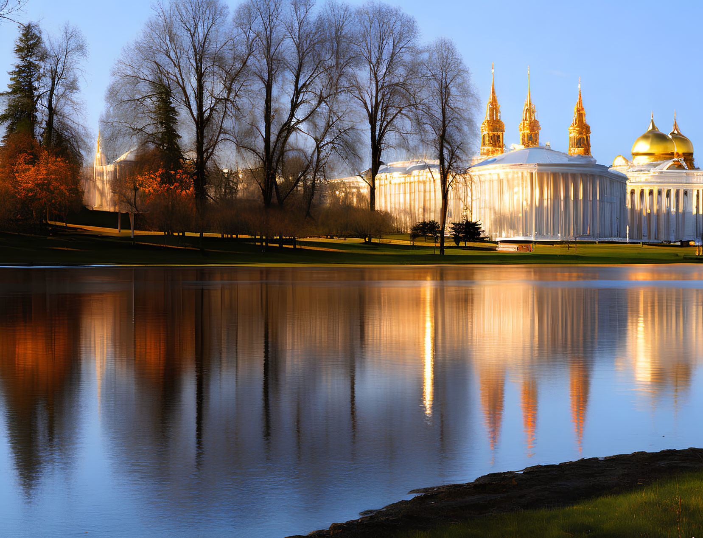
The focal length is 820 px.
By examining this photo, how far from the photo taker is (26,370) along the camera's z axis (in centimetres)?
1240

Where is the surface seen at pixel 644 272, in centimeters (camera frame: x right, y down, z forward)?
(1662, 22, 4641)

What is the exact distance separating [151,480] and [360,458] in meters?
1.88

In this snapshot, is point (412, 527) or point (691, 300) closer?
point (412, 527)

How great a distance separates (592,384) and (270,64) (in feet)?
164

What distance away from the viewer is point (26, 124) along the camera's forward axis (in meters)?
64.9

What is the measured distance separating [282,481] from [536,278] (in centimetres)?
3477

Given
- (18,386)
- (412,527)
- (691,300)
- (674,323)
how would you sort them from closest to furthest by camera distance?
(412,527), (18,386), (674,323), (691,300)

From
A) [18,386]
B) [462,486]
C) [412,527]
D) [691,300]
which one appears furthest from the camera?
[691,300]

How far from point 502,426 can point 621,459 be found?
5.57ft

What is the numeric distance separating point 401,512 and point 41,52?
65.9 meters

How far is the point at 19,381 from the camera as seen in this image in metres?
11.4

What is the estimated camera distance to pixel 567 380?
11539mm

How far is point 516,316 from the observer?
20.4 meters

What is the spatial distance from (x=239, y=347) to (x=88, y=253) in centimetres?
4336

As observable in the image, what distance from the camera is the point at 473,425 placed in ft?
29.0

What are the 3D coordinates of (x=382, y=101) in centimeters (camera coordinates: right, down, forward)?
(245, -1340, 6562)

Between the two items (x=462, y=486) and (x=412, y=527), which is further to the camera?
(x=462, y=486)

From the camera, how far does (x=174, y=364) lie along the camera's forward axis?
42.2 ft

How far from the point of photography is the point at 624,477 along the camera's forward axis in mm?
6582

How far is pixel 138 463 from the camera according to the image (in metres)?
7.29

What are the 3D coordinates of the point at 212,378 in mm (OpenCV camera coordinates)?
(-1972, 1558, 11602)

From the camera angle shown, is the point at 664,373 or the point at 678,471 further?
the point at 664,373
